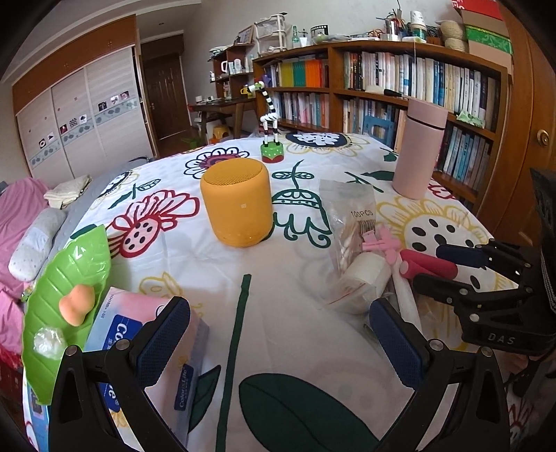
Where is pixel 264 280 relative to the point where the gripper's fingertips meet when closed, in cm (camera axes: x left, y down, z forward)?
(1.3, 0.8, 7.4)

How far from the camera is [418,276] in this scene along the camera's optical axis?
5.75 inches

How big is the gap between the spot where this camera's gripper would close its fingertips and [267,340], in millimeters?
60

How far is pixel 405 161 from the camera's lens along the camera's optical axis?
0.276 m

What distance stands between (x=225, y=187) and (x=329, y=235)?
0.428ft

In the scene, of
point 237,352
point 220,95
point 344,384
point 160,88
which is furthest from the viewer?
point 160,88

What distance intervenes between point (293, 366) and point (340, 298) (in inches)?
2.61

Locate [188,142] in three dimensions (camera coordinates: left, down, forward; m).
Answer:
(1.290, -1.339, 2.661)

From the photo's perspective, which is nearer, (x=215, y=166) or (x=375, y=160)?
(x=215, y=166)

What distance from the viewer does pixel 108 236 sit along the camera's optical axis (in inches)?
10.56

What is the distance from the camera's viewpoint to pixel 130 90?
6.667 feet

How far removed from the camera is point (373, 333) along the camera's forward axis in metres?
0.156

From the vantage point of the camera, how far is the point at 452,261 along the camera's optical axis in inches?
6.29

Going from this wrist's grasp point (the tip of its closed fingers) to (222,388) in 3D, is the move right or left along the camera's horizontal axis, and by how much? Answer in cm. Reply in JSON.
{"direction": "left", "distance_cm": 4.3}

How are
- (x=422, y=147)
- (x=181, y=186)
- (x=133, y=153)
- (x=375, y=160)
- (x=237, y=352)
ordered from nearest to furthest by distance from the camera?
(x=237, y=352) < (x=422, y=147) < (x=181, y=186) < (x=375, y=160) < (x=133, y=153)

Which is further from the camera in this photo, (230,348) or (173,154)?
(173,154)

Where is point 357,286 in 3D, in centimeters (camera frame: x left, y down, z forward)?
(-5.8, 3.8, 14.8)

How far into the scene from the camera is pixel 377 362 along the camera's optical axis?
0.449 feet

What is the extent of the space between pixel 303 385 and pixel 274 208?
21.9cm

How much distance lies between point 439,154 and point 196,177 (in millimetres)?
889

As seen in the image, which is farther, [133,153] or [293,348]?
[133,153]

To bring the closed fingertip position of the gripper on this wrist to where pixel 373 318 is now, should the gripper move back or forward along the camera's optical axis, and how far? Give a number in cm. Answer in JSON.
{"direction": "back", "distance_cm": 2.8}

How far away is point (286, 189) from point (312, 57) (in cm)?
117.5

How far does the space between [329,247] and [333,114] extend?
1016 millimetres

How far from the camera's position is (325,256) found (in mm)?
223

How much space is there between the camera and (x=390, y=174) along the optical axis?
1.181ft

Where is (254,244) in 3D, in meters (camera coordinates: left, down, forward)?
(0.027, 0.010, 0.240)
